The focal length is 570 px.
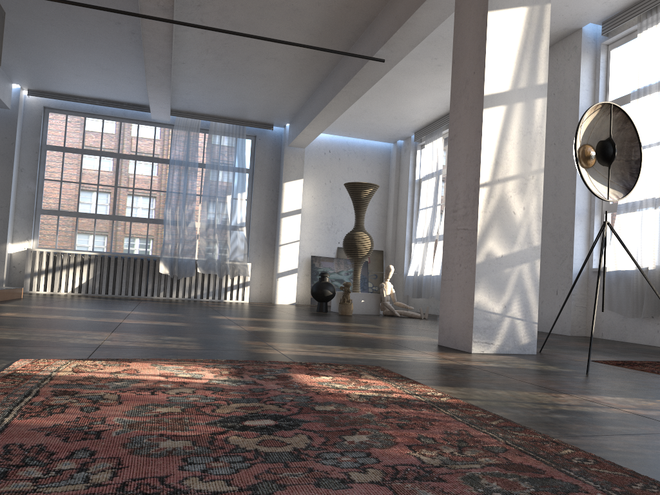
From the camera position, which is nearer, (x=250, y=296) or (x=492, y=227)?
(x=492, y=227)

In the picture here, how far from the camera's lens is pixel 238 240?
12097 mm

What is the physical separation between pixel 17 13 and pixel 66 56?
1.46m

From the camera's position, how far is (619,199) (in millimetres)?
4203

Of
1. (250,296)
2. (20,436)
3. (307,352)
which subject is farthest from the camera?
(250,296)

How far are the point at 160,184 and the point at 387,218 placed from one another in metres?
5.22

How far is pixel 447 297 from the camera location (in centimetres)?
482

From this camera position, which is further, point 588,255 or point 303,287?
point 303,287

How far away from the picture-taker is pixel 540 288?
781 centimetres

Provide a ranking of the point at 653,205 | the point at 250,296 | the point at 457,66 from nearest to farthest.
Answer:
the point at 457,66 < the point at 653,205 < the point at 250,296

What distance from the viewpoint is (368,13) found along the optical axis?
7309 mm

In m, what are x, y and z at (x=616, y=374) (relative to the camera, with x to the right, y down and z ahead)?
(1.63, 0.72, 3.56)

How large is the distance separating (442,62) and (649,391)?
22.6 ft

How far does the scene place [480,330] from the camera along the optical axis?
14.5ft

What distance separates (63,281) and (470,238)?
372 inches

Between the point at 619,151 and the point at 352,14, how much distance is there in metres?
4.32

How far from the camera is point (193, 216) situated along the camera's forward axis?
12.1 meters

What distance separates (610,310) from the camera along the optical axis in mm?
6885

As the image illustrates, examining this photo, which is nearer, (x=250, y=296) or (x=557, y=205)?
(x=557, y=205)

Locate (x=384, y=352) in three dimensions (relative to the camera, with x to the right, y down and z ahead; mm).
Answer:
(217, 662, 4093)

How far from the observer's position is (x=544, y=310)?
7.70 m

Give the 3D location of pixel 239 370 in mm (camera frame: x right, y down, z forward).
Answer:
(-548, 530, 2727)

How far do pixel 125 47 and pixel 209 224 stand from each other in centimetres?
415
